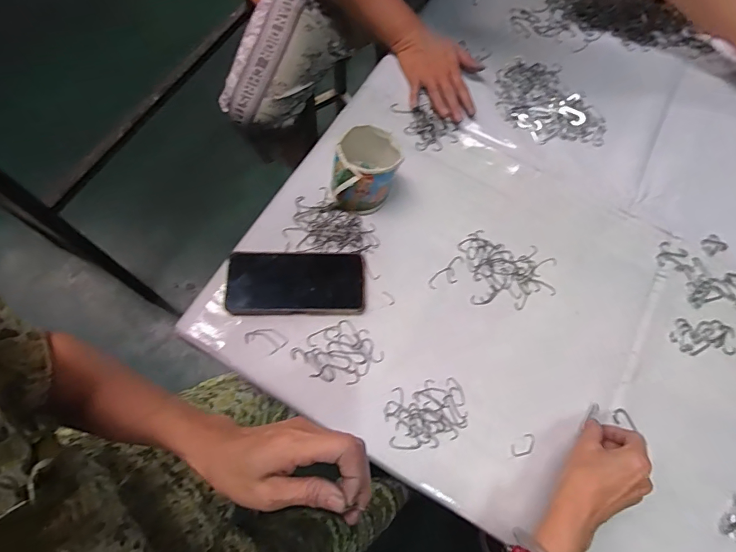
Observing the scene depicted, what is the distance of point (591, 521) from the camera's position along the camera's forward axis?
0.375m

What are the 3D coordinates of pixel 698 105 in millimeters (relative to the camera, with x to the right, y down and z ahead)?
(520, -269, 671)

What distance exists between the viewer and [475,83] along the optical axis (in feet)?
2.177

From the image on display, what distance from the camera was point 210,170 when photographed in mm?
1569

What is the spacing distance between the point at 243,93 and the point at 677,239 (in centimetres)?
74.5

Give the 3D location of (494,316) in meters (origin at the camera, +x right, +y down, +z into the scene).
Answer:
(0.158, 0.051, 0.531)

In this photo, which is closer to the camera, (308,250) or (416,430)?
(416,430)

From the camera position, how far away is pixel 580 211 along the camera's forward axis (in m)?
0.598

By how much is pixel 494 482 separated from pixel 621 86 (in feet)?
2.075

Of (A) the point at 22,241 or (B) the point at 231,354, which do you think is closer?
(B) the point at 231,354

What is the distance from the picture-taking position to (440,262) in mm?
554

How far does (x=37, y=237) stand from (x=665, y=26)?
1747 mm

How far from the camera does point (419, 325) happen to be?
521 millimetres

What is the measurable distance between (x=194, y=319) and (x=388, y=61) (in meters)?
0.491

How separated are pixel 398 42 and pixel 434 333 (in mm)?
453

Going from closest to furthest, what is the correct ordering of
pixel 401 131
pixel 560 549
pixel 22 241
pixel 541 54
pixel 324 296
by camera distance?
pixel 560 549 < pixel 324 296 < pixel 401 131 < pixel 541 54 < pixel 22 241

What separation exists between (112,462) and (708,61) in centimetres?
104.5

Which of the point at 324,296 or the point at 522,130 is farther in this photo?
the point at 522,130

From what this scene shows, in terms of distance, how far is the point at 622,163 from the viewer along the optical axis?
63.2 centimetres

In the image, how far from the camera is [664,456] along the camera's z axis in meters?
0.474

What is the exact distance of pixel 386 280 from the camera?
1.778ft

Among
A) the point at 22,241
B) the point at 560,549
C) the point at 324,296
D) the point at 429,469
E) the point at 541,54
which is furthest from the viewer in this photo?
the point at 22,241

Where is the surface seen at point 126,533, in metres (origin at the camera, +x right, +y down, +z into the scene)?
(-0.195, 0.208, 0.344)
